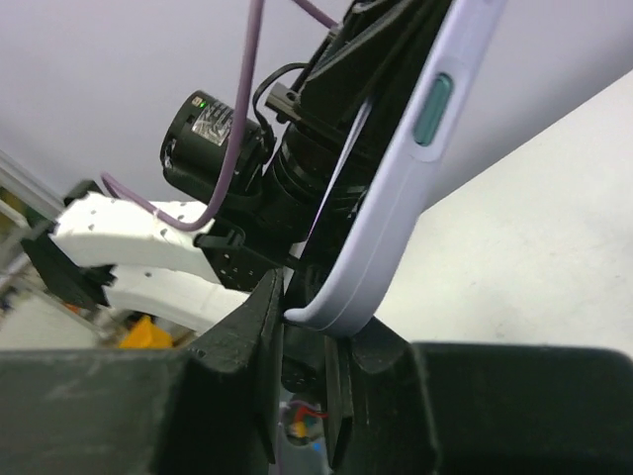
Between the spot at column 57, row 102 and the spot at column 614, row 199, the one closer to the camera is the spot at column 614, row 199.
The estimated depth of the spot at column 345, row 452 from the camera is 2.8 inches.
As for the spot at column 180, row 120 and the spot at column 372, row 162, the farther away is the spot at column 180, row 120.
A straight line from the spot at column 345, row 452 to the spot at column 439, row 197 would be 27.7 inches long.
The distance separating the spot at column 372, row 162 and the spot at column 631, row 163 is roughly 18.1 inches.
The direct distance between the spot at column 57, row 102 and the spot at column 614, row 199 works out to 29.5 inches.
Of the spot at column 631, row 163 and the spot at column 439, row 197, the more remote from the camera is the spot at column 439, row 197.
